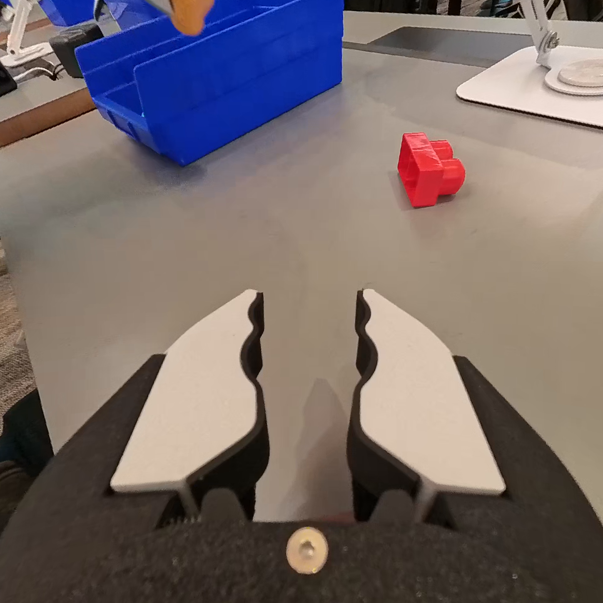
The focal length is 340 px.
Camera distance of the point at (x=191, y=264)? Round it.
11 inches
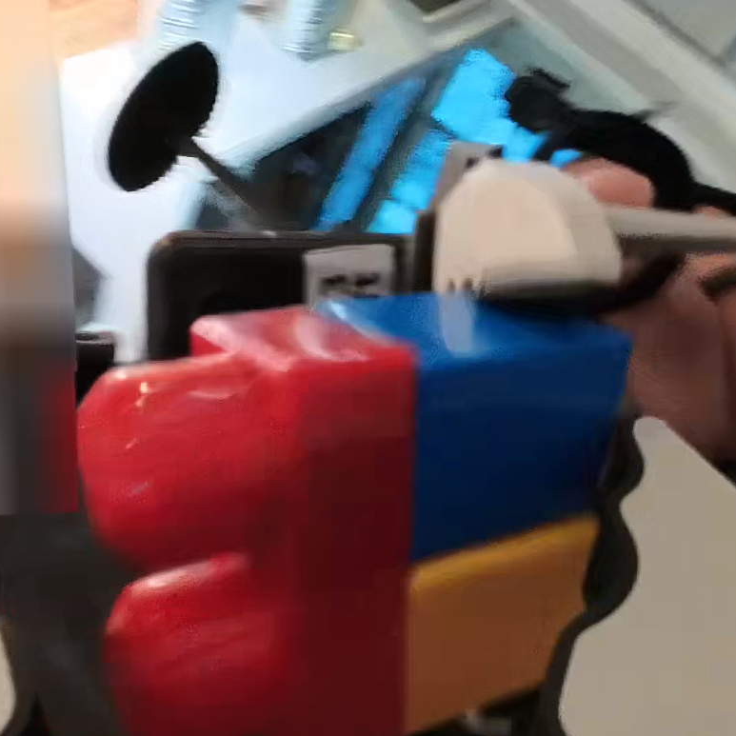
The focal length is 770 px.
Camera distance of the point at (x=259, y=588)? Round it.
4 inches
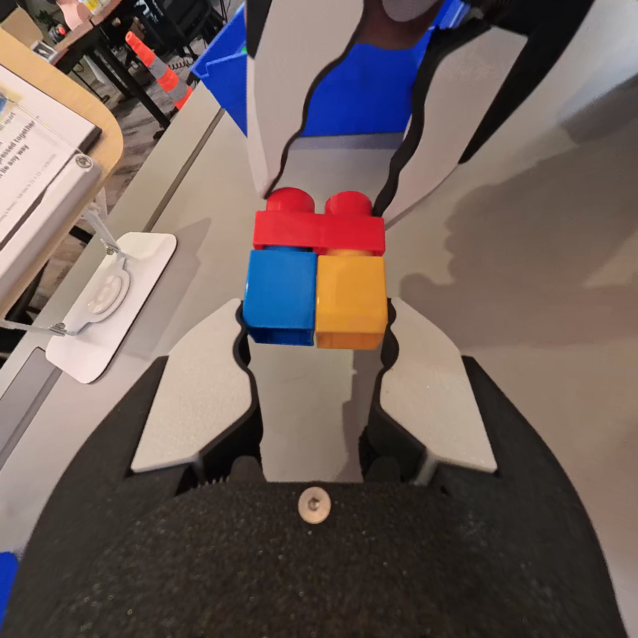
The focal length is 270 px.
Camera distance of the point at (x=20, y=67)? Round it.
10 inches
